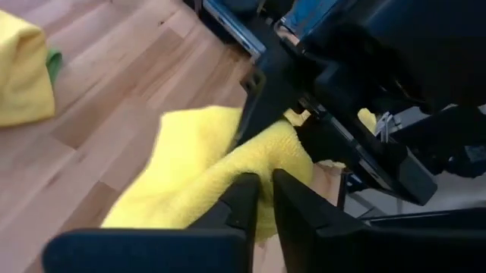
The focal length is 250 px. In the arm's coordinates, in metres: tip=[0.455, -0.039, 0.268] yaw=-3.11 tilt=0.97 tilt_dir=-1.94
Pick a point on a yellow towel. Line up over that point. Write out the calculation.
Yellow towel: at (26, 88)
Going straight down, the gripper lands at: (149, 244)
Gap right in the image ≈ -0.177 m
Gap up in the image ≈ 0.158 m
Image right, in the arm's axes = (cos(yaw), sin(yaw)) = (cos(-3.11), sin(-3.11)) = (-1.000, -0.032)
Image up, in the arm's axes = (-sin(yaw), cos(yaw)) = (0.032, -1.000)
Move = gap right · image right + gap up · image up = -0.177 · (-1.000, -0.032) + 0.158 · (0.032, -1.000) = (0.182, -0.152) m
Target = tip + move = (0.455, -0.039) + (0.182, -0.152) = (0.637, -0.191) m
Distance to move = √(0.182² + (-0.152)²) = 0.237 m
Lined up to begin with (within 0.02 m)? 0.237 ≥ 0.02, so no
